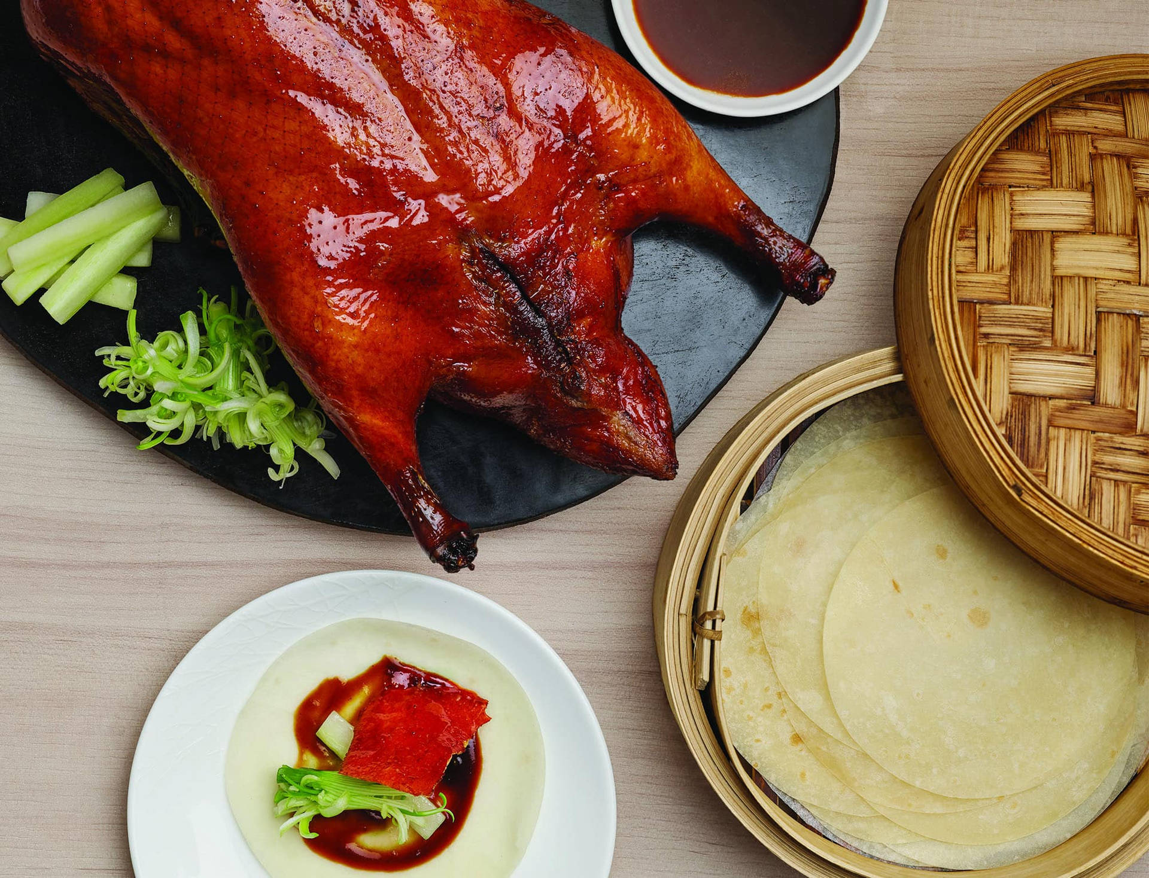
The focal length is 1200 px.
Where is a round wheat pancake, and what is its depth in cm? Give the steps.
Position in the image: (969, 653)
Endpoints: (841, 567), (1093, 739)
Size in the image = √((1093 − 841)² + (739 − 567)²) = 305 px
Physical size ≈ 12.6 cm
Depth = focal length × physical size / size in the image = 1200 × 12.6 / 305 = 49.6 cm
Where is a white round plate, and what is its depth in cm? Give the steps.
Position in the image: (303, 609)
Endpoints: (142, 736), (593, 715)
Size in the image = √((593 − 142)² + (736 − 715)²) = 451 px
Physical size ≈ 19.4 cm
Depth = focal length × physical size / size in the image = 1200 × 19.4 / 451 = 51.6 cm
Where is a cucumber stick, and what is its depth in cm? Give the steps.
Position in the image: (86, 226)
Endpoints: (8, 257), (158, 197)
Size in the image = √((158 − 8)² + (257 − 197)²) = 162 px
Physical size ≈ 6.6 cm
Depth = focal length × physical size / size in the image = 1200 × 6.6 / 162 = 48.9 cm
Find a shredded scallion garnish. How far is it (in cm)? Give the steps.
Position in the image: (215, 387)
Endpoints: (100, 348), (337, 465)
Size in the image = √((337 − 100)² + (465 − 348)²) = 264 px
Physical size ≈ 10.7 cm
Depth = focal length × physical size / size in the image = 1200 × 10.7 / 264 = 48.6 cm
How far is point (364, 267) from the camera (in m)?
0.423
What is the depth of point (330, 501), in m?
0.498
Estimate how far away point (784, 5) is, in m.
0.479
